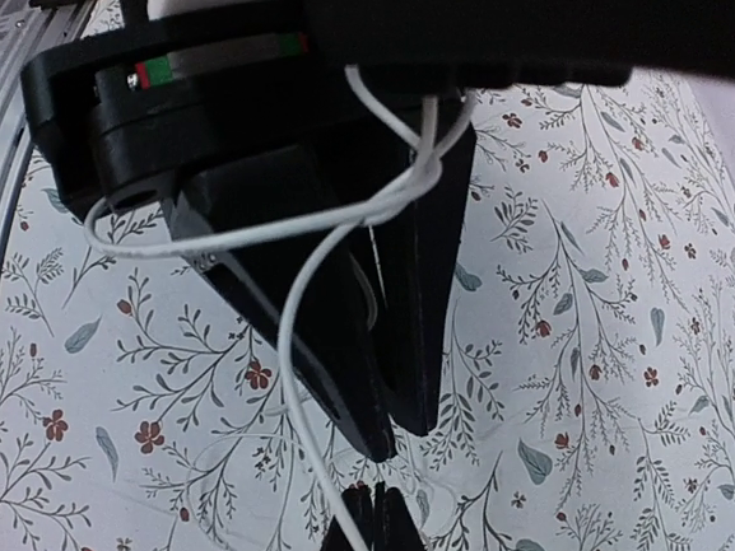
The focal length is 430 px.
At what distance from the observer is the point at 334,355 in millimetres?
83

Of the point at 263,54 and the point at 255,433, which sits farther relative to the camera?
the point at 255,433

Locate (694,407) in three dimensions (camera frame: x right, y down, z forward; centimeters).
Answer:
(27.5, 11.0, 28.1)

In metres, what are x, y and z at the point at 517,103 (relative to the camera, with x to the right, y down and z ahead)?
(0.130, -0.149, 0.341)

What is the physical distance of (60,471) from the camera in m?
0.193

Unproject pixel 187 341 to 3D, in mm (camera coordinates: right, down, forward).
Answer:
(-103, 38, 233)

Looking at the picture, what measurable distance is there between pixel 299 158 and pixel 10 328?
264 mm

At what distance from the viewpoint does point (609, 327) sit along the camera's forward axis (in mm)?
287

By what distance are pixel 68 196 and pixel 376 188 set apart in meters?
0.063

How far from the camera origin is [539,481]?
0.242 m

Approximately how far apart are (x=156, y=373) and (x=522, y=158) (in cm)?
30.1

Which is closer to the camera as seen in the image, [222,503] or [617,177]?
[222,503]

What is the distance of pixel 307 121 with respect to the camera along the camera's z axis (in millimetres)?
70

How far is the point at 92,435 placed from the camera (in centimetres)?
20.4

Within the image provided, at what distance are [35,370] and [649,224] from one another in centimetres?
48.1

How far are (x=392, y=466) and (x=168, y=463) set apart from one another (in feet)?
0.418

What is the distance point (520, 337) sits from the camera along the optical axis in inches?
10.68

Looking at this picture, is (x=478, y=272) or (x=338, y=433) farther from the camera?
(x=478, y=272)

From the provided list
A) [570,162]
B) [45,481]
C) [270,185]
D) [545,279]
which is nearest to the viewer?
[270,185]

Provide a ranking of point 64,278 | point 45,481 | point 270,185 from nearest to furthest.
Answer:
point 270,185, point 45,481, point 64,278

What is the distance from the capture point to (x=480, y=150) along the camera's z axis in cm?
31.4

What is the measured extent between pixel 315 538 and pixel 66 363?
0.585ft

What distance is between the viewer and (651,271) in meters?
0.313
